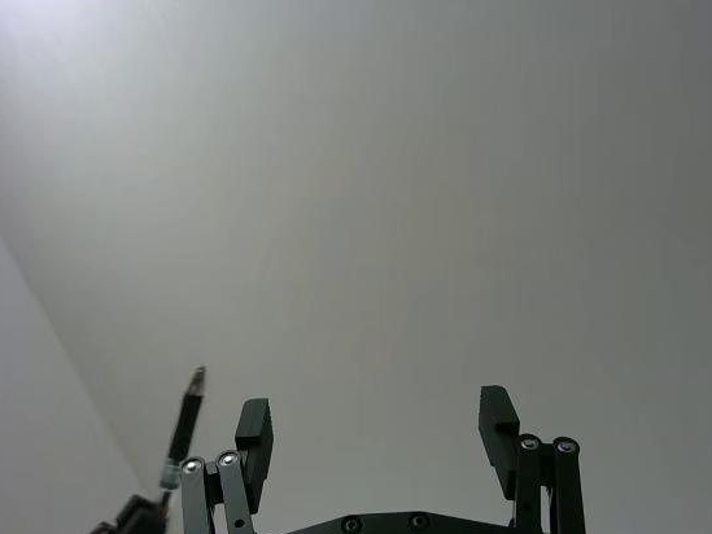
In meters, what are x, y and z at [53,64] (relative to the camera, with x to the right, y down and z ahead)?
(-0.358, -0.241, 0.600)

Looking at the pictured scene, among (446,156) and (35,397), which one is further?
(35,397)

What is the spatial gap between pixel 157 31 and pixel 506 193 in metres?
0.359

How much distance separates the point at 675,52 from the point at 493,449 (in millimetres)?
241

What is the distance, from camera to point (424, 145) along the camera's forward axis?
0.367 meters

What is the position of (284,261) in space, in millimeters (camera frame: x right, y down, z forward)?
(-68, -6, 491)

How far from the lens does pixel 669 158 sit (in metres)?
0.287

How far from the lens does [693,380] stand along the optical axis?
32.2 centimetres

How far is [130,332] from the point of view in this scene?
2.451 ft

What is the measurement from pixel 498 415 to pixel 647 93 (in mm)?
223

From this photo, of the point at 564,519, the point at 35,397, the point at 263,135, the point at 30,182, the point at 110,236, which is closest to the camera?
the point at 564,519

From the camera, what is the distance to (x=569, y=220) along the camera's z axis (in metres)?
0.330

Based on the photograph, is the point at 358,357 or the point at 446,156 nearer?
the point at 446,156

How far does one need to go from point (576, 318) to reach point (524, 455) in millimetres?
227

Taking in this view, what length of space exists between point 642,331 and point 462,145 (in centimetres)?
17.1

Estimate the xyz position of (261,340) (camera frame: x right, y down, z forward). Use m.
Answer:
(-0.103, 0.079, 0.557)

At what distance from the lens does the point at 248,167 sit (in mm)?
473

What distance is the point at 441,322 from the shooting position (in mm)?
414

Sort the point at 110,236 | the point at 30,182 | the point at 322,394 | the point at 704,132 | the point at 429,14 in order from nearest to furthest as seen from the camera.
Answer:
the point at 704,132 → the point at 429,14 → the point at 322,394 → the point at 110,236 → the point at 30,182

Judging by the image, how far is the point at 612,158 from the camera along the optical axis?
303 millimetres

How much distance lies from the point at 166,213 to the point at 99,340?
362mm

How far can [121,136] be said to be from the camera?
1.887 feet

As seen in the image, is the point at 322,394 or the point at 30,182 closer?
the point at 322,394
